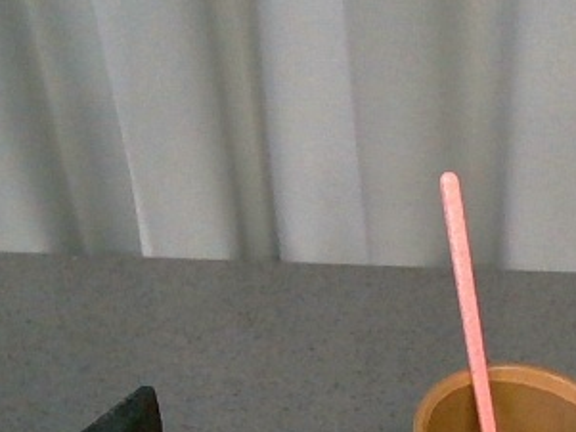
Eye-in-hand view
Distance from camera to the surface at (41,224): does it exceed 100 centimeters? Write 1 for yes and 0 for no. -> 0
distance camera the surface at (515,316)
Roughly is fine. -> It's about 57 centimeters away.
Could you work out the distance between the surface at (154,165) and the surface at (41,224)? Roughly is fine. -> I get 15 centimeters.
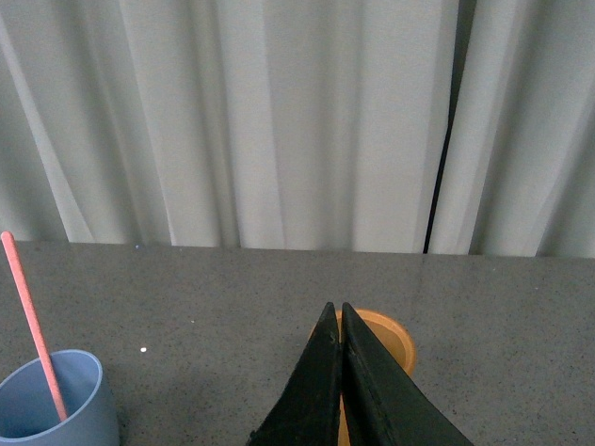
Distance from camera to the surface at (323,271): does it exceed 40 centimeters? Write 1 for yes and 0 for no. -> 1
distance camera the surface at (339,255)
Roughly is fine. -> It's about 63 centimeters away.
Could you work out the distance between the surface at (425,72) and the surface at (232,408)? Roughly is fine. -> I get 45 centimeters.
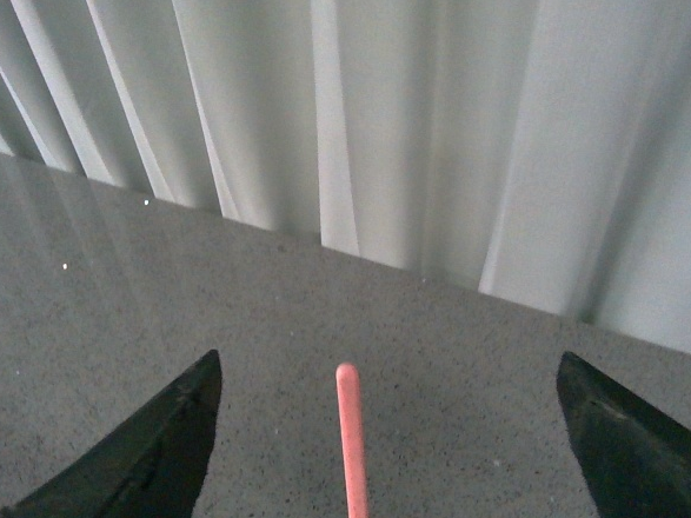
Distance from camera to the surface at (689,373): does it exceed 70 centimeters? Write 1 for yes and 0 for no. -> 0
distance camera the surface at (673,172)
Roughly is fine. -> It's about 36 centimeters away.
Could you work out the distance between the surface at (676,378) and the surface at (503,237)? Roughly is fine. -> I get 18 centimeters.
